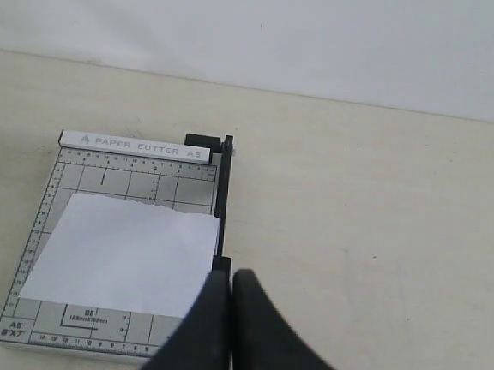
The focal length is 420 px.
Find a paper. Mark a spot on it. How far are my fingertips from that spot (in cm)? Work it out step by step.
Where the fingertips would meet: at (229, 302), depth: about 12.1 cm
Paper: at (116, 254), depth: about 41.1 cm
Forward = object depth - fingertip depth = 41.1 - 12.1 = 29.0 cm
Right of the fingertips: about -10.9 cm
Down from the fingertips: about 3.7 cm
Total distance = sqrt(forward^2 + right^2 + down^2) = sqrt(29.0^2 + (-10.9)^2 + 3.7^2) = 31.2 cm
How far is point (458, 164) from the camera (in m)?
0.539
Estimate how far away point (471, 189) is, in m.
0.521
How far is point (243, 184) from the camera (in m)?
0.503
